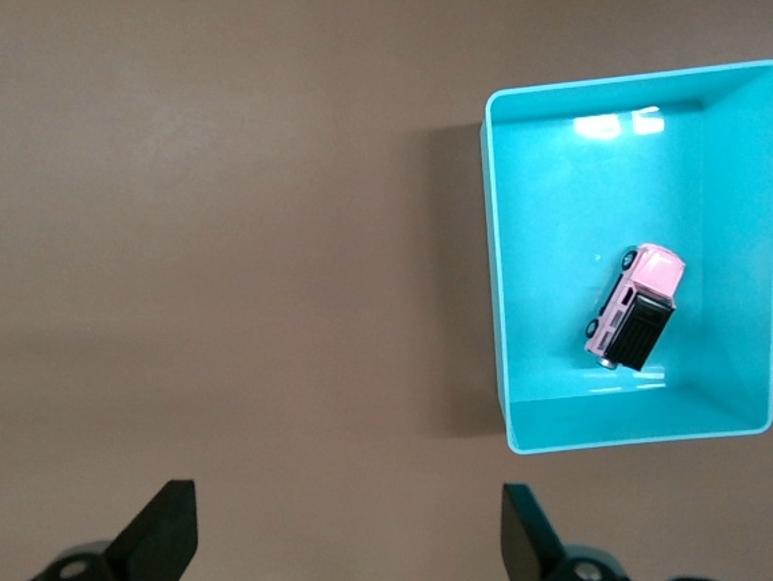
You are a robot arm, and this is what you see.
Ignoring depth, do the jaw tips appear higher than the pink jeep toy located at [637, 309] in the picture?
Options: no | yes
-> no
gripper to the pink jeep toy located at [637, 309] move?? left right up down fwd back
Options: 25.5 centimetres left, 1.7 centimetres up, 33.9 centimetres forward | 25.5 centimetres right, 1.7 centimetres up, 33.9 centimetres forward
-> 25.5 centimetres right, 1.7 centimetres up, 33.9 centimetres forward
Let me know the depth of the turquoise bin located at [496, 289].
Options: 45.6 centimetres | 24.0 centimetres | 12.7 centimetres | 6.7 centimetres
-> 45.6 centimetres
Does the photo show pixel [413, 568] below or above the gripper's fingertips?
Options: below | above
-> below
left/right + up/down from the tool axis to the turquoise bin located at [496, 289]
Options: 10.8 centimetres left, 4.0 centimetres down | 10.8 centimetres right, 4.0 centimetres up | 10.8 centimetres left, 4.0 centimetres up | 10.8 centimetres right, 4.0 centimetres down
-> 10.8 centimetres right, 4.0 centimetres up
